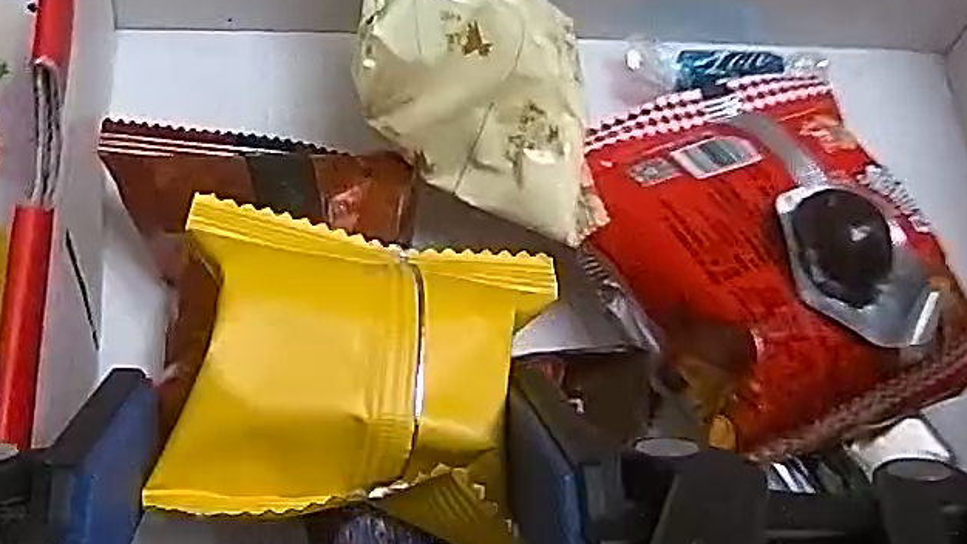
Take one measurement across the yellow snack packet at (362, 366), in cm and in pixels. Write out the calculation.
True size ≈ 3.6 cm
Edge pixels: (337, 505), (384, 245)
Apparent size = √((384 − 337)² + (505 − 245)²) = 264 px
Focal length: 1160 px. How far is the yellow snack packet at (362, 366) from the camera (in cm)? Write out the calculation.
Depth = focal length × true size / apparent size = 1160 × 3.6 / 264 = 15.8 cm
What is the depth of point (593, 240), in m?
0.274
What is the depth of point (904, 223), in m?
0.264
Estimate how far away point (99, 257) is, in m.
0.286
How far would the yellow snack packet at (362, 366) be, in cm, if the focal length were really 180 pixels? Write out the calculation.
Depth = focal length × true size / apparent size = 180 × 3.6 / 264 = 2.5 cm
